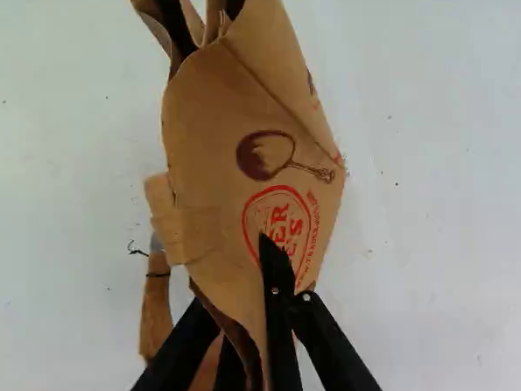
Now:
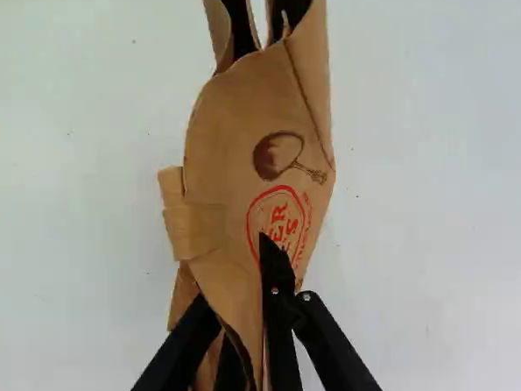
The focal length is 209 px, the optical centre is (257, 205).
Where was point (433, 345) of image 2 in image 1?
[485, 379]
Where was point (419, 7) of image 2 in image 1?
out of view
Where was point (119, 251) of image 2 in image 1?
[68, 259]
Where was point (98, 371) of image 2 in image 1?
out of view
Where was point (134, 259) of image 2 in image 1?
[88, 270]
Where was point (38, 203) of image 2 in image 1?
out of view
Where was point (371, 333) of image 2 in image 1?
[409, 368]
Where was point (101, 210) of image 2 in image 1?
[43, 204]
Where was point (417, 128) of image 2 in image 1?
[474, 91]
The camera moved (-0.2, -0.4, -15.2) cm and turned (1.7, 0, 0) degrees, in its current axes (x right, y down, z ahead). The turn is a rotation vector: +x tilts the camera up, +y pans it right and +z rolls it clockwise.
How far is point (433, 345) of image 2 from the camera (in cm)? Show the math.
In image 1: (485, 379)
Lens distortion: too large to triangulate
Depth: about 53.4 cm
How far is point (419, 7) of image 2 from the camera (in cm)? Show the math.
In image 1: out of view, so can't triangulate
Depth: about 57.0 cm
